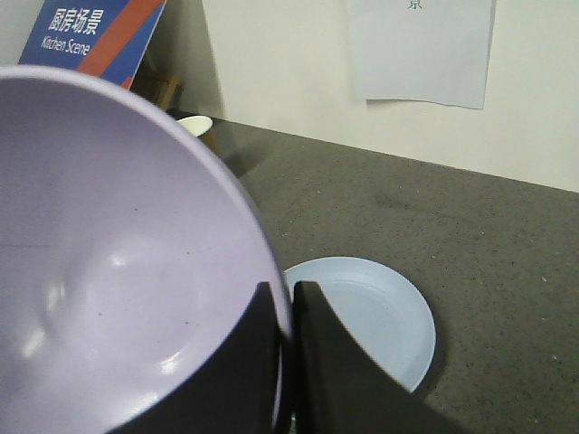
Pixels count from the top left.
If I'm looking through this camera, how far away is pixel 461,391 (centimetres)? Round it.
About 45 cm
Tell me the distance from the camera to the plate @ 380,316. Answer in centimetres. Round it.
About 53 cm
camera to the lavender bowl @ 109,272 distance pls
Answer in centimetres. Round it.
About 16 cm
Given pixel 11,178 and pixel 314,144, return the one closer to the camera.
Pixel 11,178
Quick one: pixel 376,56 or pixel 448,277, which is farther out from the camera?
Pixel 376,56
Is pixel 352,306 more than 80 cm from where the picture was taken?
No
Report the depth value at pixel 470,112. Answer in centimetres. Round it.
About 69 cm
